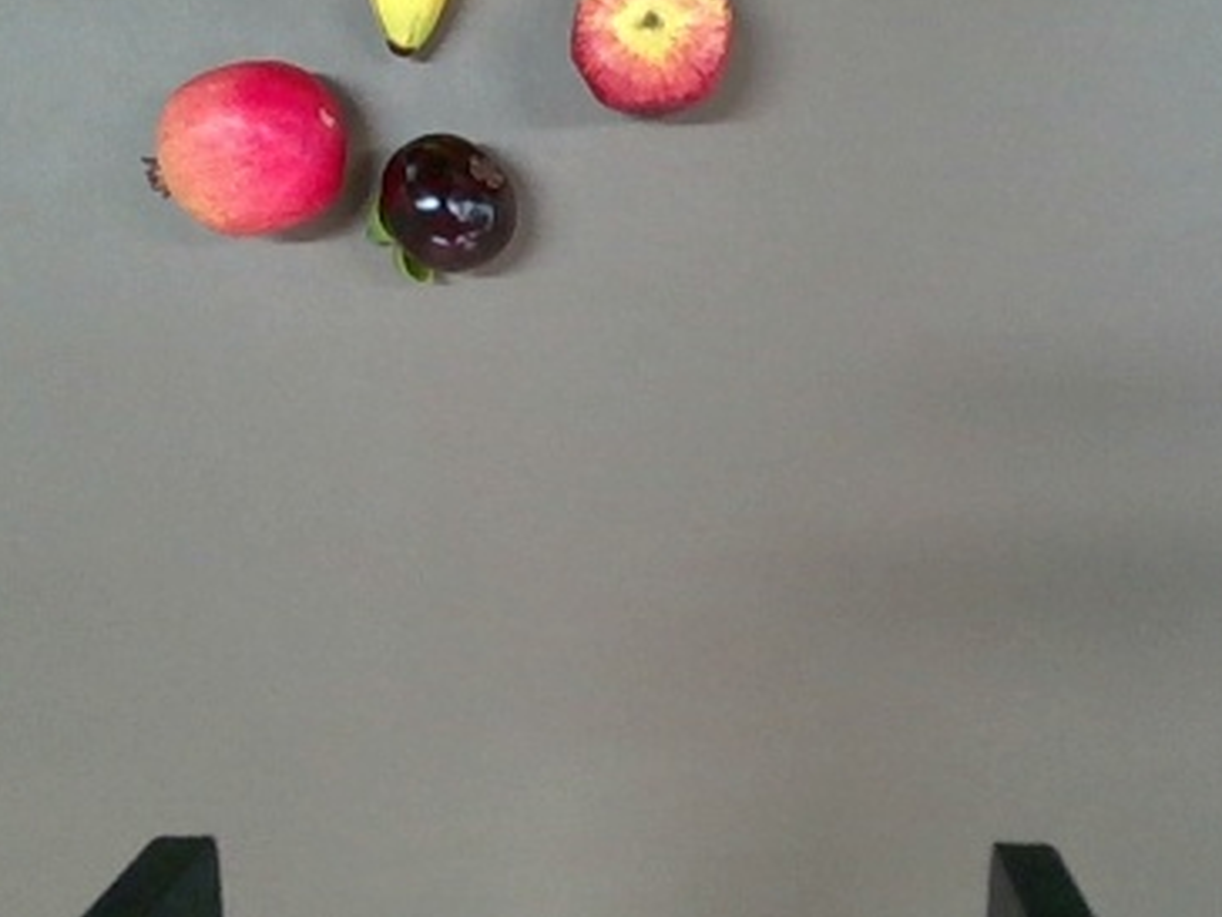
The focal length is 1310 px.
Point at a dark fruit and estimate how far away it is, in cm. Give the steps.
Location: (448, 199)
Endpoints: (377, 206), (515, 206)
Size in pixels = 515 - 377 = 138 px
True size ≈ 5.9 cm
Distance from the camera = focal length · true size / size in pixels = 1310 · 5.9 / 138 = 56.0 cm
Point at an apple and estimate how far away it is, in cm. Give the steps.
Location: (656, 18)
Endpoints: (572, 36), (730, 36)
Size in pixels = 730 - 572 = 158 px
True size ≈ 6.5 cm
Distance from the camera = focal length · true size / size in pixels = 1310 · 6.5 / 158 = 53.9 cm
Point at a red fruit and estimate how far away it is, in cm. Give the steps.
Location: (253, 136)
Endpoints: (156, 147), (344, 147)
Size in pixels = 344 - 156 = 188 px
True size ≈ 7.7 cm
Distance from the camera = focal length · true size / size in pixels = 1310 · 7.7 / 188 = 53.7 cm
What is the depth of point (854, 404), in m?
0.62
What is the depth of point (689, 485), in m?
0.63
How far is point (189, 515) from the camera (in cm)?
63.6
